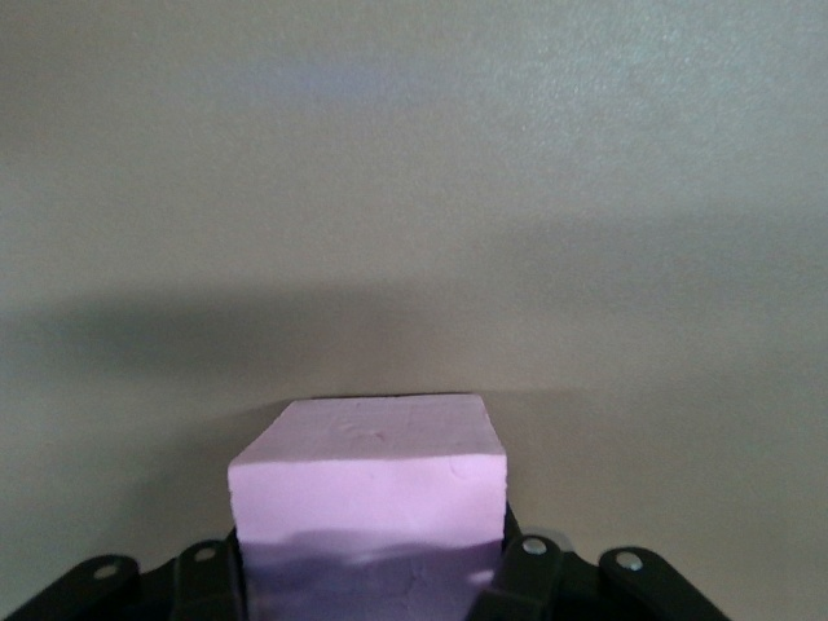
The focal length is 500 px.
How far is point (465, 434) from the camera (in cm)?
12.2
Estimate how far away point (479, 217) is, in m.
0.160
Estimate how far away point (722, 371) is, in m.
0.170
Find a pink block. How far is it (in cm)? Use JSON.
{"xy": [369, 501], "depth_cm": 10.6}
